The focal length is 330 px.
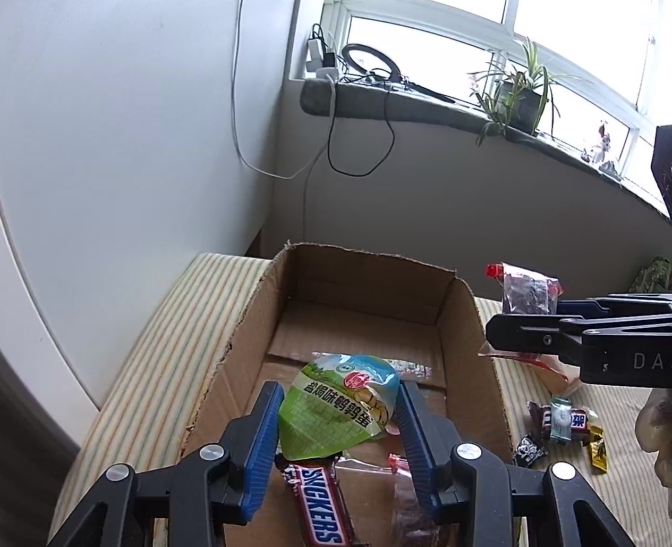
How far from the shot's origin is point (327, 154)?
2.207 feet

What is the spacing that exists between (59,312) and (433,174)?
2.269 ft

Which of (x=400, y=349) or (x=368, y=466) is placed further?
(x=400, y=349)

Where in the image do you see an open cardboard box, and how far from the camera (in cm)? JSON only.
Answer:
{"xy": [473, 324], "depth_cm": 24.4}

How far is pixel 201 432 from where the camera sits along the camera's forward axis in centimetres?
14.6

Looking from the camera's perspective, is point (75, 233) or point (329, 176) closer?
point (75, 233)

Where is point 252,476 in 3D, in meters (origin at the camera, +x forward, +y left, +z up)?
(0.068, 0.021, -0.050)

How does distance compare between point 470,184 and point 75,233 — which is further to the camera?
point 470,184

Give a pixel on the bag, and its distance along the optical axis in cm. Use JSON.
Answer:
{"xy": [528, 292], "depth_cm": 16.4}

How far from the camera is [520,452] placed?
7.94 inches

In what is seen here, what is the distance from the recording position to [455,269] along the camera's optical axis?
78.7 centimetres

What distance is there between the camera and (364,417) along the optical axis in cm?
10.0

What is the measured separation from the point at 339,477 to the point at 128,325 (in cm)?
21.8

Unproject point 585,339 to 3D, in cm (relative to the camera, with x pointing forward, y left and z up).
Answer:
(8.8, -8.7, -2.0)

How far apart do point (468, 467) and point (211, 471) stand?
0.208ft

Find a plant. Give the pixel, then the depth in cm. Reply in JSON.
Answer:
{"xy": [516, 100], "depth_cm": 57.5}

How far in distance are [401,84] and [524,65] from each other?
61.5cm

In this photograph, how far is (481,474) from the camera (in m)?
0.060

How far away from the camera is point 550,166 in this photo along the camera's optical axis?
2.040 ft

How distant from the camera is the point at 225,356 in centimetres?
18.3

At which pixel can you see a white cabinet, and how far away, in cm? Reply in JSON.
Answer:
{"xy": [108, 164], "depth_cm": 18.6}
